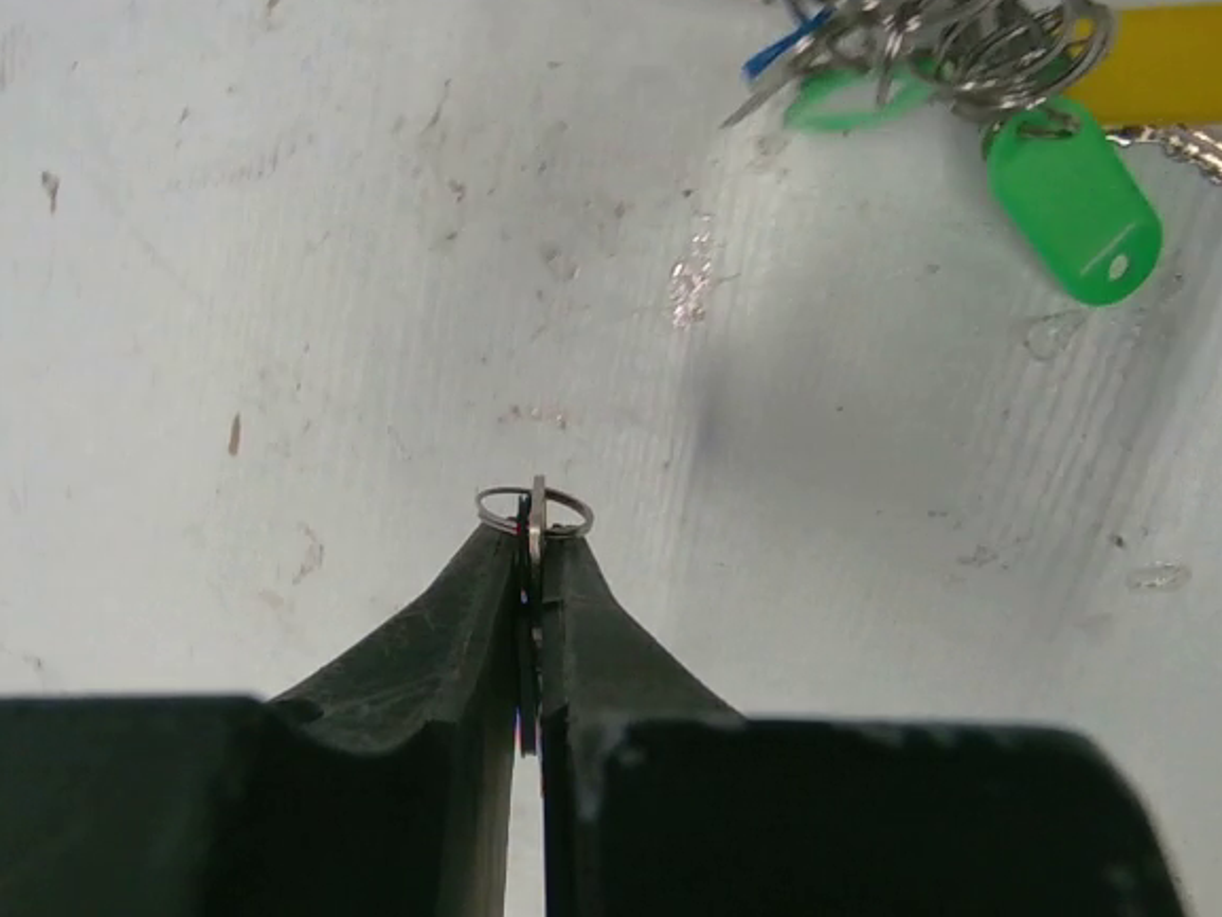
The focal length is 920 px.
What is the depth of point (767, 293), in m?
0.213
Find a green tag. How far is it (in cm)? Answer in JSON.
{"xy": [1074, 202], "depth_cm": 18.3}
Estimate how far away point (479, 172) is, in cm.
22.8
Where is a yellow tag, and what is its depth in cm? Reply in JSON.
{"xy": [1210, 64], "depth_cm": 17.0}
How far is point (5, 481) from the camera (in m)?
0.300
